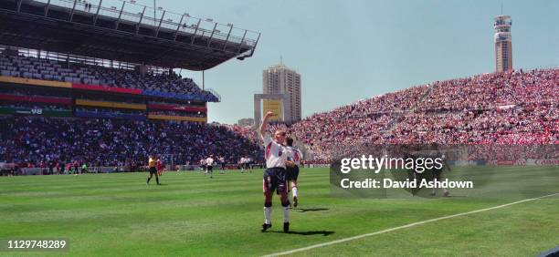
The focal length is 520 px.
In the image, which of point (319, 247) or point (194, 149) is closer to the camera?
point (319, 247)

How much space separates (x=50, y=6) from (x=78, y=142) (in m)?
16.6

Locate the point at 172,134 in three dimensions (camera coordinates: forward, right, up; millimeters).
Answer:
(77750, -16016, -886)

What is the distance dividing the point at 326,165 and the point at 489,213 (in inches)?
2283

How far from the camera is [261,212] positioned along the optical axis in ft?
47.6

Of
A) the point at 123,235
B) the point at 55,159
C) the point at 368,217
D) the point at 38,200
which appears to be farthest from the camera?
the point at 55,159

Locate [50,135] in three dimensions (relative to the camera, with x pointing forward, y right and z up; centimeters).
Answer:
(6366, -2795, -84)

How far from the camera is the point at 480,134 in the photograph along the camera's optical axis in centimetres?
6875

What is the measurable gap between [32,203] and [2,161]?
4294 centimetres

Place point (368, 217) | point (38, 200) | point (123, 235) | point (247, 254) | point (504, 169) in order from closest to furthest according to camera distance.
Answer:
1. point (247, 254)
2. point (123, 235)
3. point (368, 217)
4. point (38, 200)
5. point (504, 169)

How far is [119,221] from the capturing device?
13.1 metres

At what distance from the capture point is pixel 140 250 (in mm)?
8992

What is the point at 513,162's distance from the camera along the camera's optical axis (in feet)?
186

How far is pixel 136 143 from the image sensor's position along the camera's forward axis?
233ft

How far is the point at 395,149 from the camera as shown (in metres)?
58.9

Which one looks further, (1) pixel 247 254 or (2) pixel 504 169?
(2) pixel 504 169

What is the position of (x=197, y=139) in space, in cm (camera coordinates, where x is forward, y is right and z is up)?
(7938, -1245, -174)

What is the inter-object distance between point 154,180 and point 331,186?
13.4m

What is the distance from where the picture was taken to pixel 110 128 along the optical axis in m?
71.8

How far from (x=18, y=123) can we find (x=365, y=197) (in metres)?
55.2

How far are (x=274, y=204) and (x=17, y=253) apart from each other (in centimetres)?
953

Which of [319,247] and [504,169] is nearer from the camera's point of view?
[319,247]

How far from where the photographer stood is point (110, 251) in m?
8.95
